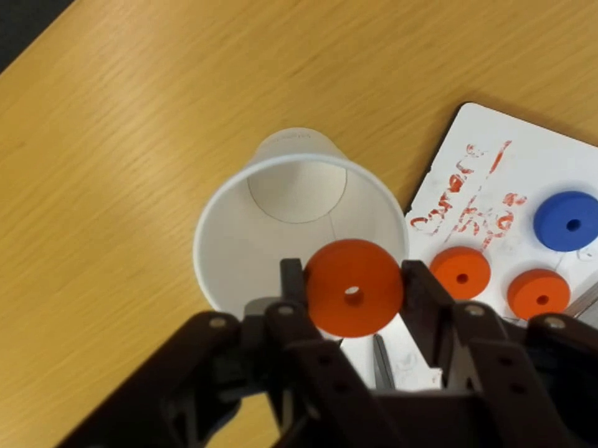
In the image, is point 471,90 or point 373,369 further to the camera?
point 373,369

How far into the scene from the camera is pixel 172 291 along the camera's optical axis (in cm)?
32.4

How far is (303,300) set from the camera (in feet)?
0.45

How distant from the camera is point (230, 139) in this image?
277 millimetres

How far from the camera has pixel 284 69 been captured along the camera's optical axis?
0.854 ft

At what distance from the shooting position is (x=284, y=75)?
262 mm

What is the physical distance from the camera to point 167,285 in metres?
0.32

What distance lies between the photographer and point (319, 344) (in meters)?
0.10

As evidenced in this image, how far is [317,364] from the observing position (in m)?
0.10

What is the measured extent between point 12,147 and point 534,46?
1.028 ft

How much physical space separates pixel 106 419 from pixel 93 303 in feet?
0.90

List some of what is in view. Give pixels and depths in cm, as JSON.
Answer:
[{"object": "white cup", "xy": [243, 249], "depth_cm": 23.6}, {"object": "white board", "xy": [530, 149], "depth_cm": 27.4}, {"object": "blue disc", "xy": [561, 218], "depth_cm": 28.3}, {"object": "orange disc", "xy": [352, 264], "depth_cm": 16.2}]

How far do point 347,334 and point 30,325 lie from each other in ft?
0.93

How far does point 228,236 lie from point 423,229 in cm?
13.3

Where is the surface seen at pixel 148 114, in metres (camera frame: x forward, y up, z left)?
(0.271, 0.066, 0.091)

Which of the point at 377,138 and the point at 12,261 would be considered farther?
the point at 12,261

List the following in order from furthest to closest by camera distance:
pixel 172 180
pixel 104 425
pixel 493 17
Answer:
pixel 172 180, pixel 493 17, pixel 104 425

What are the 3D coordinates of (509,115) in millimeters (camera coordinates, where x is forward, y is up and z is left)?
(273, 63, -121)
